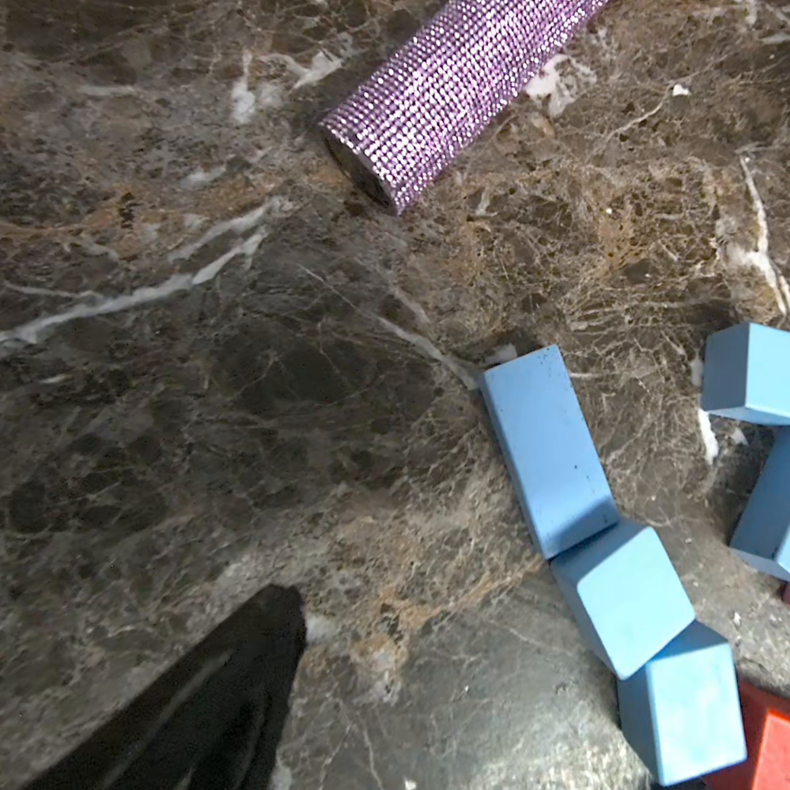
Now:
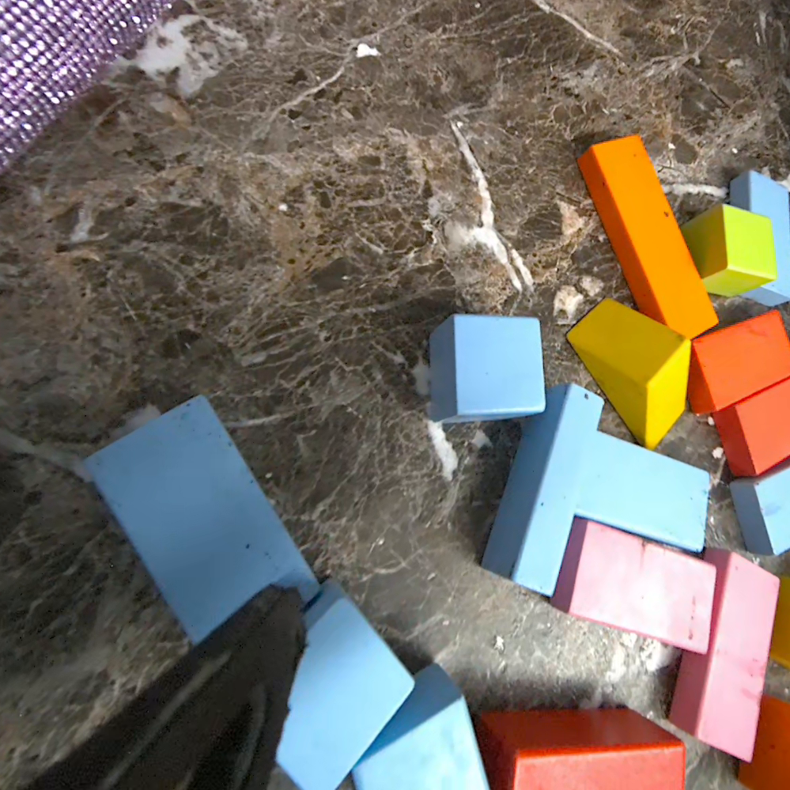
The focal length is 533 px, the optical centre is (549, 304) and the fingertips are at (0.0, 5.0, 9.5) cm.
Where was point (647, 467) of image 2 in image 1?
out of view
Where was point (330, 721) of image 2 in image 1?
[635, 617]
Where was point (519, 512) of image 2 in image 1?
[779, 509]
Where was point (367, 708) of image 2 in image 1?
[661, 619]
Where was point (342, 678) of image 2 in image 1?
[646, 586]
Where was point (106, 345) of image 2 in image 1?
[488, 293]
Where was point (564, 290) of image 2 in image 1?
out of view
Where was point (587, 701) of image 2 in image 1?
out of view
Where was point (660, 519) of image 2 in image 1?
out of view
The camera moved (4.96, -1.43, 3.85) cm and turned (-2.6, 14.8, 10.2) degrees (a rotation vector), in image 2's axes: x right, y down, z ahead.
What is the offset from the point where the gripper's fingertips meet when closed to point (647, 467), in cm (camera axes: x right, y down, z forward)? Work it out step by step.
Match in image 1: out of view, so can't triangulate
Depth ≈ 19.9 cm
Right of the camera ≈ 3.6 cm
Down from the camera ≈ 5.7 cm
From the fingertips = (right, down, depth) - fingertips = (3.6, 5.7, 19.9) - (0.0, 5.0, 9.5) = (3.6, 0.7, 10.4) cm
Between the fingers? no
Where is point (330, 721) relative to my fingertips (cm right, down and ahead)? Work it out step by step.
Match in image 1: (635, 617)
Lens distortion: small
With the camera's turn undone = (635, 617) rotated by (2.6, -14.8, -10.2) degrees = (546, 572)
Disparity in x = 546 - 330 = 216 px
Pixels from centre = 546 - 549 = -3 px
Depth = (focal length · move right - pixels from centre · move ahead) / disparity = (533 · 4.96 - (-3) · 3.85) / 216 = (2643.68 - (-11.55)) / 216 = 2655.23 / 216 = 12.3 cm
Right of the camera ≈ -5.1 cm
Down from the camera ≈ 9.0 cm
From the fingertips = (right, down, depth) - fingertips = (-5.1, 9.0, 12.3) - (0.0, 5.0, 9.5) = (-5.1, 4.0, 2.8) cm
Between the fingers? no
